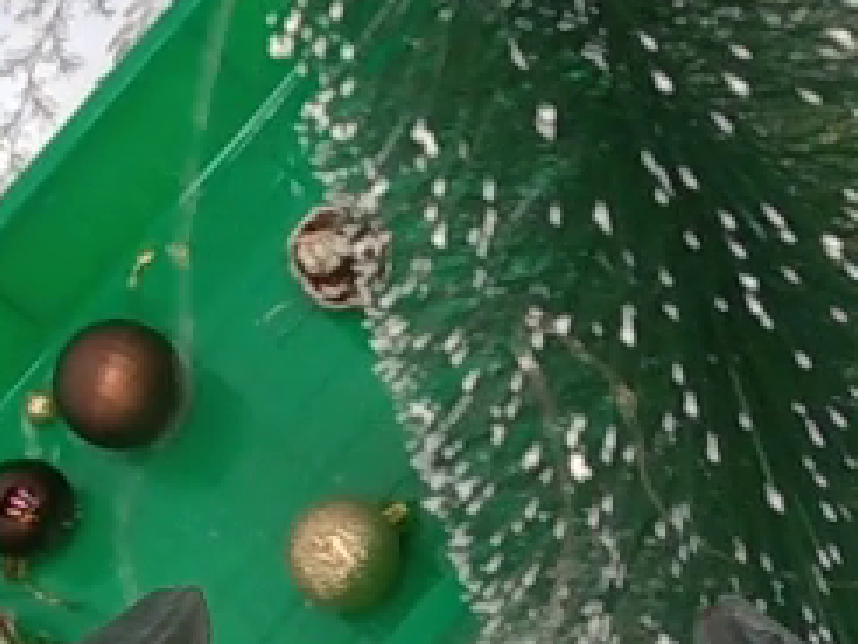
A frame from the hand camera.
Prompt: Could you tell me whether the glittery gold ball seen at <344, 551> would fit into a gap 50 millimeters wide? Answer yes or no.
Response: Yes

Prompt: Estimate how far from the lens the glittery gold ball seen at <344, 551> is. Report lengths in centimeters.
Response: 43.8 centimeters

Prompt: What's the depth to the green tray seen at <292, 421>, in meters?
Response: 0.501 meters

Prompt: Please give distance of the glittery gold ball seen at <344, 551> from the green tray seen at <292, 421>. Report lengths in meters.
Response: 0.079 meters

